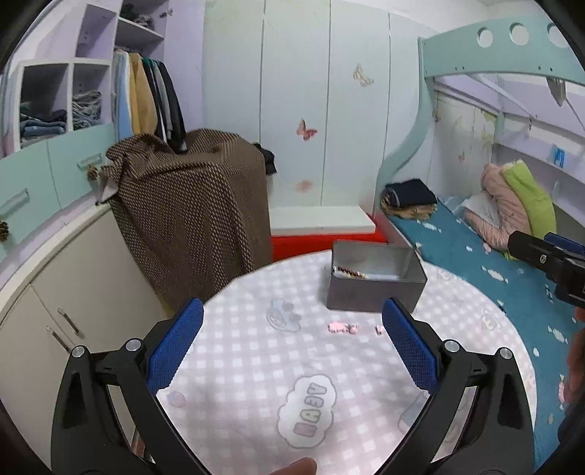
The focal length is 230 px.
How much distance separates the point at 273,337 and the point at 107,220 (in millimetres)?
702

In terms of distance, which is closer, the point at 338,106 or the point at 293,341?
the point at 293,341

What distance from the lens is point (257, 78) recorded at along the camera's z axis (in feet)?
3.459

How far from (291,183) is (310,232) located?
14.75 inches

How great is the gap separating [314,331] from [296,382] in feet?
0.270

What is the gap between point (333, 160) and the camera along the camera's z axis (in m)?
1.329

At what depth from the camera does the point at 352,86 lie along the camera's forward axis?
3.588 feet

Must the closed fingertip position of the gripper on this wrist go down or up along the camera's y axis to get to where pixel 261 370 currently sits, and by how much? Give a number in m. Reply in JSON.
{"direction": "down", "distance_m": 0.128}

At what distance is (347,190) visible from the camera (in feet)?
4.704

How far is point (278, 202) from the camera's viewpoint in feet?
4.758

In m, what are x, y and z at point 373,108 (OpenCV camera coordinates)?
(0.498, -0.782, 1.161)

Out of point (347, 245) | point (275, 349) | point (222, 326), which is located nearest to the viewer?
point (275, 349)

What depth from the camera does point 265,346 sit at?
0.265 metres

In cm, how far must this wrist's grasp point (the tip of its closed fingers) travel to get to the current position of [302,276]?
26.5

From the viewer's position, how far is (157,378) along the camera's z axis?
0.188ft

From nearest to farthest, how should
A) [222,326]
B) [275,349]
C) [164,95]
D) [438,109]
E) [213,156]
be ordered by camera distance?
[275,349] < [222,326] < [213,156] < [164,95] < [438,109]

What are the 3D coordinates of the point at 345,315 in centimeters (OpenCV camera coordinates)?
(7.8, 11.8, 31.3)

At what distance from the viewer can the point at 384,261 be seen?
14.49 inches

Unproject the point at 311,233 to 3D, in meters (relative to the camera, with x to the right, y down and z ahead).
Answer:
(0.099, -0.011, 1.212)

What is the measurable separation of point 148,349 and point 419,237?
3.943 ft

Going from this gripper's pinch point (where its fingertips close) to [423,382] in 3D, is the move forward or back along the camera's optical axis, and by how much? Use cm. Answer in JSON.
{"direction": "back", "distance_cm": 7.1}

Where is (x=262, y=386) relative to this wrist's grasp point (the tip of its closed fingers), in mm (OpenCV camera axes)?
(-35, 139, 84)

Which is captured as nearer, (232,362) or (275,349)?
(232,362)

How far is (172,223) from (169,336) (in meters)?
0.693

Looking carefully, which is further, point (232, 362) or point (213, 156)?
point (213, 156)

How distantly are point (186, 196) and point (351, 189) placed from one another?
3.574ft

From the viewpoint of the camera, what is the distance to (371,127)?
1224 mm
